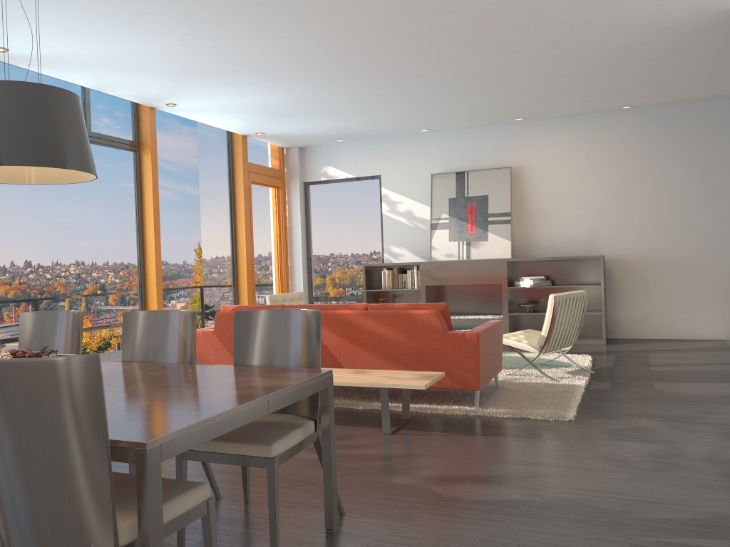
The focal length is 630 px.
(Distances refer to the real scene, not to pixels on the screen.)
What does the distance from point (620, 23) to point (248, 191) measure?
577 centimetres

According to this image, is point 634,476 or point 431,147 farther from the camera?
point 431,147

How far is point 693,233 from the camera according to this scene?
838cm

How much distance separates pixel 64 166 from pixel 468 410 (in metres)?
3.35

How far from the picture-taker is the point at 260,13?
491cm

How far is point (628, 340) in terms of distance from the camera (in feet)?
28.1

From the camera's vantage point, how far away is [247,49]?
18.7ft

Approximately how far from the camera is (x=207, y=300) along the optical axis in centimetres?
880

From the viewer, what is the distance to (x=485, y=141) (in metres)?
9.43

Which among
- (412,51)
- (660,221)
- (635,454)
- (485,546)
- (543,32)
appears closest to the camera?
(485,546)

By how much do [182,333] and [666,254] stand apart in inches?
285

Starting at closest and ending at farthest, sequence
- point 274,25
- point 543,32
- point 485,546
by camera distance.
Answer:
point 485,546, point 274,25, point 543,32

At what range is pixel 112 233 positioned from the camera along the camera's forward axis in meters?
7.22

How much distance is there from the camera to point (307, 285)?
10663 mm

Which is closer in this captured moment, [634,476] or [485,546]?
[485,546]

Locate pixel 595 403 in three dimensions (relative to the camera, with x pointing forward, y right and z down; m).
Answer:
(4.99, 1.82, 1.07)

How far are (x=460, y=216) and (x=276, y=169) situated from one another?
124 inches

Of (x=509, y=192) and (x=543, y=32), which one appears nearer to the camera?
(x=543, y=32)

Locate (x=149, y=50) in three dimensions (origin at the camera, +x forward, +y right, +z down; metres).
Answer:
(5.64, -1.92, -1.94)

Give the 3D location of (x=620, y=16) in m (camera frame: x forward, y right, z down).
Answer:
(5.24, 2.12, -2.09)

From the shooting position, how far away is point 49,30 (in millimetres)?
5091

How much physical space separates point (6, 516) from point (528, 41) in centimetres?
549

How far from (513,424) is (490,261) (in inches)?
177
